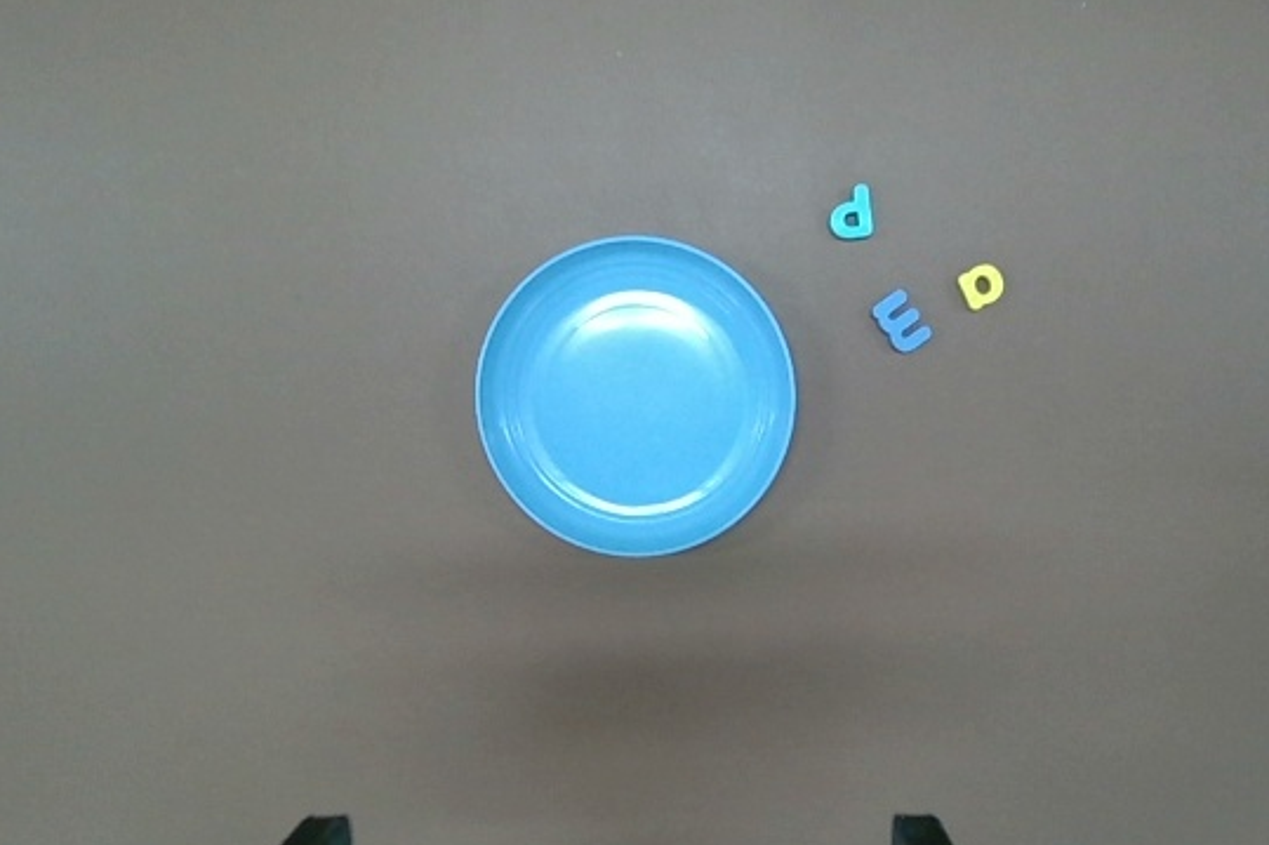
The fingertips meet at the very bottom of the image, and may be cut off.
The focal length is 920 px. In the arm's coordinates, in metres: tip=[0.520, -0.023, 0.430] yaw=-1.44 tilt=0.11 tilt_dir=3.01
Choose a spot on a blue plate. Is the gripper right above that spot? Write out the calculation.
Blue plate: at (636, 380)
Going straight down, the gripper lands at: (686, 456)
Gap right in the image ≈ -0.030 m
Gap up in the image ≈ 0.049 m
Image right, in the arm's axes = (cos(yaw), sin(yaw)) = (cos(-1.44), sin(-1.44)) = (0.130, -0.991)
Image up, in the arm's axes = (-sin(yaw), cos(yaw)) = (0.991, 0.130)
Move = gap right × image right + gap up × image up = -0.030 × (0.130, -0.991) + 0.049 × (0.991, 0.130) = (0.045, 0.036) m
Goal = tip + move = (0.520, -0.023) + (0.045, 0.036) = (0.565, 0.013) m
Length of the move = √(0.045² + 0.036²) = 0.058 m
Lined up (within 0.02 m)? 0.058 ≥ 0.02, so no
